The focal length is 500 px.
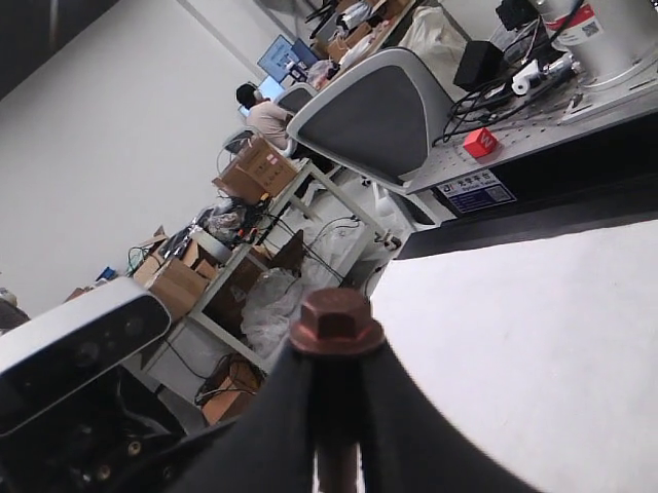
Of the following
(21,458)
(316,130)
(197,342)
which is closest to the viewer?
(21,458)

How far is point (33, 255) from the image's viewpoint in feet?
10.938

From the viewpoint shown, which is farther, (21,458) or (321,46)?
(321,46)

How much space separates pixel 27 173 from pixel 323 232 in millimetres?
2182

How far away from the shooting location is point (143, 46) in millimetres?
3687

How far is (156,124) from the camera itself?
12.028 feet

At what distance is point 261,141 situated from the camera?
7.188ft

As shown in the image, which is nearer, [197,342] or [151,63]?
[197,342]

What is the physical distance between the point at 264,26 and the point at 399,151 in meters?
3.088

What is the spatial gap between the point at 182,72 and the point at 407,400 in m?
4.022

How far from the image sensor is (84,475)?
8.01 inches

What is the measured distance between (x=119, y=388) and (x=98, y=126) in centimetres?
372.4

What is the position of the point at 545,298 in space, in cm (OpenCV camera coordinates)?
(20.9, 7.3, 49.8)

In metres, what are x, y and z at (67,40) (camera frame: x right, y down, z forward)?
(-1.855, -1.288, 3.554)

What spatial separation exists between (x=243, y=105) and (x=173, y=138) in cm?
56.3

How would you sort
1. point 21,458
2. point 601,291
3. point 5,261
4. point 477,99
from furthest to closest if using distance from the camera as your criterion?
1. point 5,261
2. point 477,99
3. point 601,291
4. point 21,458

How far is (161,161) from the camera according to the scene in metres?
3.652

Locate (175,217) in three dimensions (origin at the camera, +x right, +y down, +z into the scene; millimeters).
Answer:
(-1138, -53, 3650)

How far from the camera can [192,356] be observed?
2076mm

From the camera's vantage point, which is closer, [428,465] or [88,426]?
[428,465]

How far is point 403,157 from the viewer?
1.271 metres

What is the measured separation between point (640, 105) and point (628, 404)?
0.326 metres

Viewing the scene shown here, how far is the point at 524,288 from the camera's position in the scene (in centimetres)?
53.2
